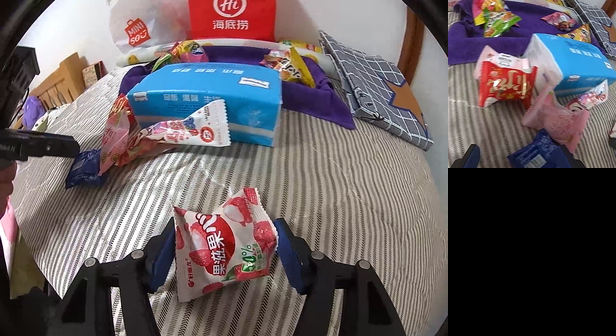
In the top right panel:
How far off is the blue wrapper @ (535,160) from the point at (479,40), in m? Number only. 0.164
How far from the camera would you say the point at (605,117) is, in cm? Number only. 21.6
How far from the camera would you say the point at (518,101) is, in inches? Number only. 6.8
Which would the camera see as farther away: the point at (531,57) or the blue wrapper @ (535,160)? point at (531,57)
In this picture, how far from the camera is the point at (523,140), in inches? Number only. 5.4
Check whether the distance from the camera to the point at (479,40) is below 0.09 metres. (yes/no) no
